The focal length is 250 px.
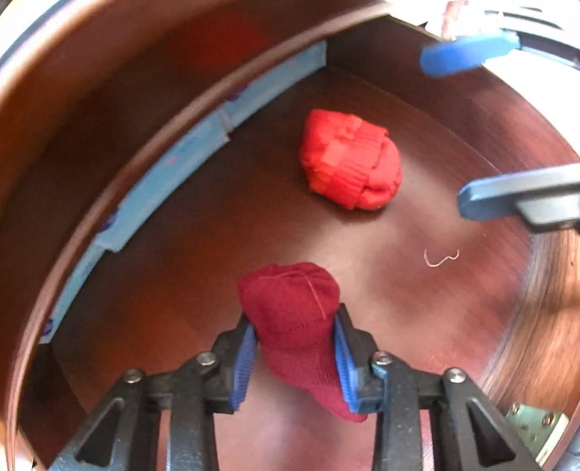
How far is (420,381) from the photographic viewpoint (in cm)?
6.5

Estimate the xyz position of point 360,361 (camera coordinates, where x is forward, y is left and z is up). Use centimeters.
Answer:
(7.5, -2.4, -4.2)

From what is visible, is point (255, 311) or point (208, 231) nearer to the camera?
point (255, 311)

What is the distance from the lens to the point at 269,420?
132 millimetres

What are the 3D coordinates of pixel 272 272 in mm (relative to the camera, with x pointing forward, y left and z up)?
(115, 8, -17)

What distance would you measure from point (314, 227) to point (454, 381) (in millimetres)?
128

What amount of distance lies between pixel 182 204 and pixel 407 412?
7.49 inches

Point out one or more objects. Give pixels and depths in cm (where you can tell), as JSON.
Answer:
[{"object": "dark red folded underwear", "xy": [289, 299], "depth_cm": 9.9}, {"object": "loose thread", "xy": [433, 266]}, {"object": "open wooden drawer", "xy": [146, 90]}, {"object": "bright red rolled underwear", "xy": [351, 157]}]

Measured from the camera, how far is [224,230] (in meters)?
0.173

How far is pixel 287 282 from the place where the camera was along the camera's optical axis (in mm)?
104

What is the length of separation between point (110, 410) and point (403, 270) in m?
0.172

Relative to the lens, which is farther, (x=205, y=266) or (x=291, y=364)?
(x=205, y=266)

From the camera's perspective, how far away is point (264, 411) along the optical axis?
0.440 ft

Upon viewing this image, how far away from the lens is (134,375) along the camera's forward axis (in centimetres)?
6.3

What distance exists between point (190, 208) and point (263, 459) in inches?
7.60

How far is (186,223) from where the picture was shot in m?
0.177

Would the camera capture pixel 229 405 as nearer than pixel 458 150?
Yes

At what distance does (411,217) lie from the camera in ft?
0.544
